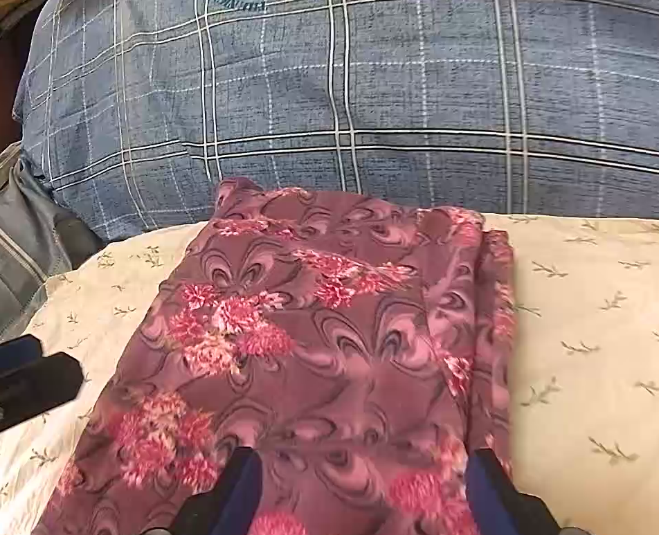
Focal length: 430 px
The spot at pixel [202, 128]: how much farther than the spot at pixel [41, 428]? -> Estimated 207mm.
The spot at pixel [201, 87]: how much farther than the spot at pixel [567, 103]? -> Estimated 132mm.
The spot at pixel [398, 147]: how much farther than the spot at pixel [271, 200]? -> Estimated 57mm.
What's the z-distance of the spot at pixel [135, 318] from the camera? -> The camera is 340mm from the spot at pixel [135, 318].
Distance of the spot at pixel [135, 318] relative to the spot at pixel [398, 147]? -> About 282mm apart.
